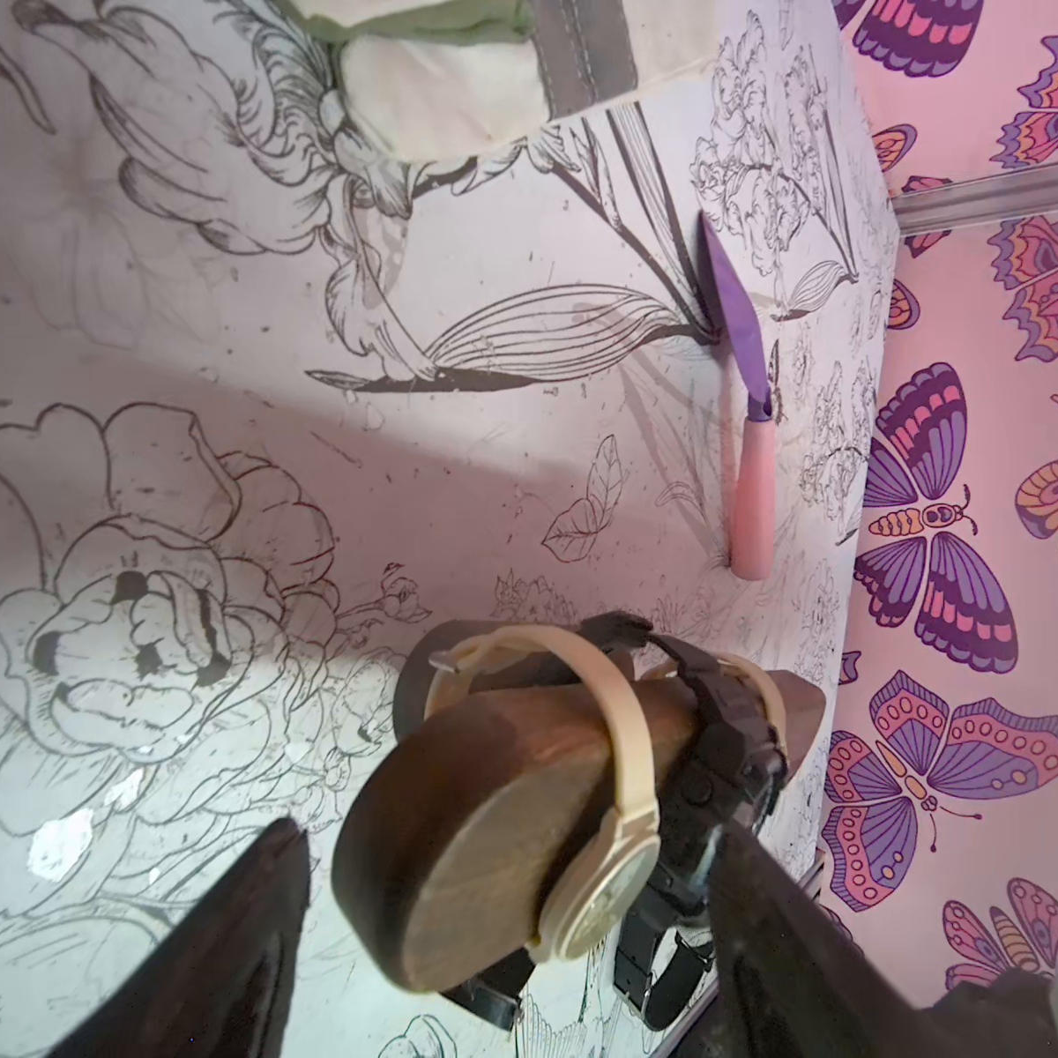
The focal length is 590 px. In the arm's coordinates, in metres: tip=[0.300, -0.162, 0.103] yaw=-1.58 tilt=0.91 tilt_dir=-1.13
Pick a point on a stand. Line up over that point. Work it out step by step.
Stand: at (445, 881)
Where the gripper would land: (493, 842)
Error right in the image ≈ -0.009 m
Error up in the image ≈ -0.003 m
Image right, in the arm's axes = (cos(yaw), sin(yaw)) = (cos(-1.58), sin(-1.58)) = (-0.009, -1.000)
Image up, in the arm's axes = (-sin(yaw), cos(yaw)) = (1.000, -0.009)
Move = error right * image right + error up * image up = -0.009 * (-0.009, -1.000) + (-0.003) * (1.000, -0.009) = (-0.003, 0.009) m
Target = tip + move = (0.300, -0.162) + (-0.003, 0.009) = (0.297, -0.153) m
Distance to move = sqrt((-0.003)^2 + 0.009^2) = 0.009 m
Lined up to begin with (within 0.02 m)? 0.009 < 0.02, so yes
